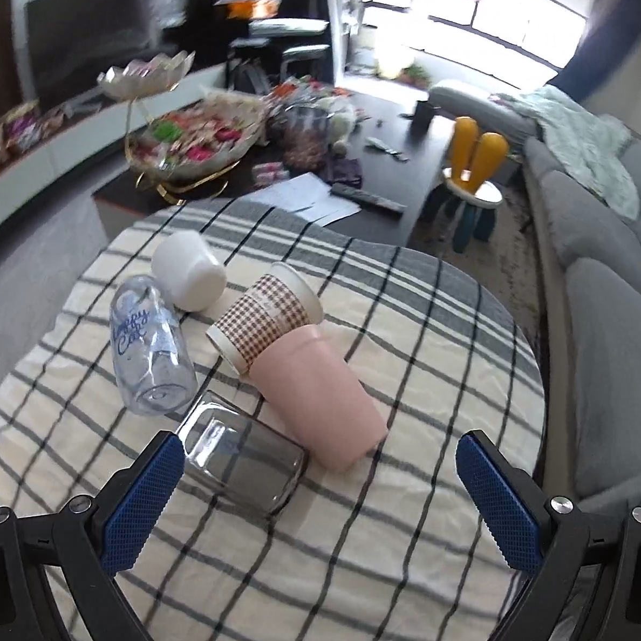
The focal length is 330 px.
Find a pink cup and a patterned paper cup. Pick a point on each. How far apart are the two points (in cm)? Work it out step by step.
Pink cup: pixel (319, 397), depth ≈ 23.9 cm
Patterned paper cup: pixel (280, 302), depth ≈ 28.4 cm
Difference in the image plane ≈ 8.1 cm
Depth difference = 28.4 - 23.9 = 4.5 cm
Total distance = sqrt(difference in the image plane^2 + depth difference^2) = sqrt(8.1^2 + 4.5^2) = 9.3 cm
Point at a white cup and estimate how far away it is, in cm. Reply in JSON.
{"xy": [190, 276], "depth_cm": 29.9}
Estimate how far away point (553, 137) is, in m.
1.292
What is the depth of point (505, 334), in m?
0.374
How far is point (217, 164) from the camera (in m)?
0.530
